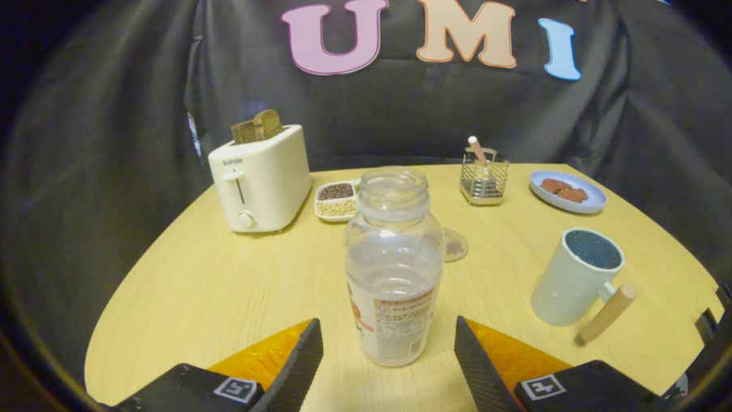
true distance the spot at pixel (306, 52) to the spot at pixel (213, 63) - 11.8 inches.
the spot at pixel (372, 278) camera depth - 5.3 inches.
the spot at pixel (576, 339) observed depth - 7.5 inches.
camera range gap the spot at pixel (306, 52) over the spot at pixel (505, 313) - 14.7 inches.
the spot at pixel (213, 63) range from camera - 23.2 inches.
